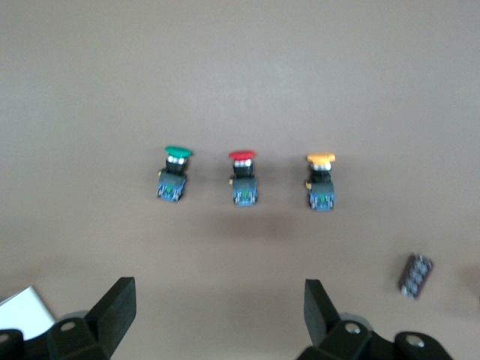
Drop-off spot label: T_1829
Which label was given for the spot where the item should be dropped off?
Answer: T_1829
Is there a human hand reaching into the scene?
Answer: No, there is no human hand in view.
Measure longest side of the small dark block at [415, 276]. Answer in cm. Reply in plain English.
Answer: I'd say 6.7 cm.
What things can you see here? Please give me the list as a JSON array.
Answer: ["small blue and black object with a green top", "small blue and black object with a red top", "small blue and black object with a yellow-orange top", "small dark block-like object", "white object at the lower left edge", "two black gripper fingers", "plain grey-beige surface"]
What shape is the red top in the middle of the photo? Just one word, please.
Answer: Round
